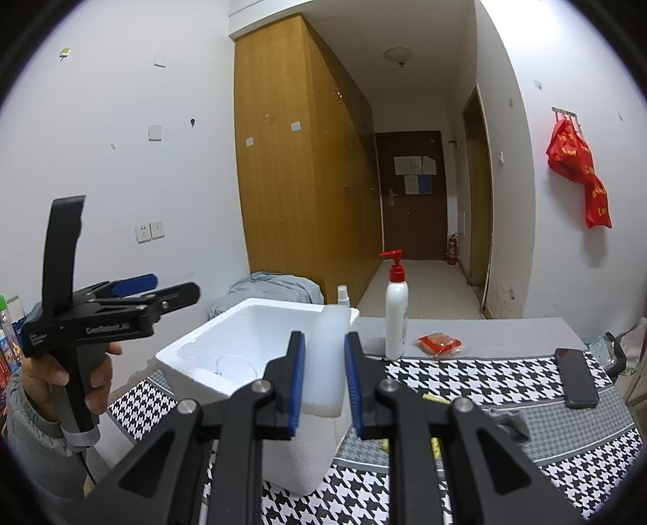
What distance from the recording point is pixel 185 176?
46.00 inches

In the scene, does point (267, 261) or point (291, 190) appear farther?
point (267, 261)

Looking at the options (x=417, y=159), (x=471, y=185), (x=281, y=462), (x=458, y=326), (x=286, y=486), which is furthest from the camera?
(x=417, y=159)

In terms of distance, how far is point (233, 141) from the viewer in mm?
1496

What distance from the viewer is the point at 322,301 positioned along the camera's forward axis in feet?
5.216

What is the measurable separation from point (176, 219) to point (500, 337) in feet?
4.761

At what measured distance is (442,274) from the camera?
9.916ft

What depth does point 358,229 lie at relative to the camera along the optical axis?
241.5 cm

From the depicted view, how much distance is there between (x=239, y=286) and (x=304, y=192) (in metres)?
0.752

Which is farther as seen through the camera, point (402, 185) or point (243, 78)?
point (402, 185)

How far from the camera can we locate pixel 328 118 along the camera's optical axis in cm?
156.6

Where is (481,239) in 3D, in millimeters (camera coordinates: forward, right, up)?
(2295, 1728, 391)

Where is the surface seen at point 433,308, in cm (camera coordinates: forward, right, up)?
(217.4, 103.7, -31.6)

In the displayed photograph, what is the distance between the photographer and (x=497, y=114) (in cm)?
111.9

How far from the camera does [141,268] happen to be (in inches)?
38.03

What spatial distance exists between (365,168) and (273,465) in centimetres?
302.0

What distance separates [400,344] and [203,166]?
1.457 metres

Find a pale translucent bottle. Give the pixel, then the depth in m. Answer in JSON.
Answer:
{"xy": [328, 355], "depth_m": 0.116}
